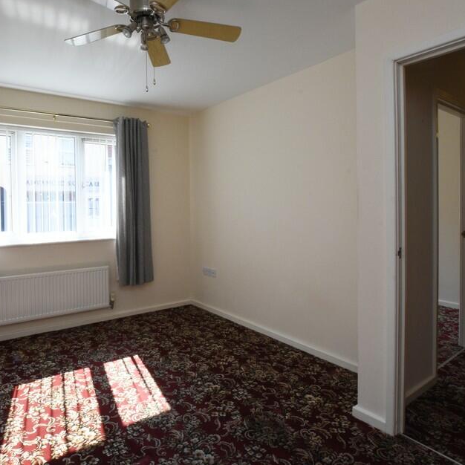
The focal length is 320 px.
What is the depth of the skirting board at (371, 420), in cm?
180.4
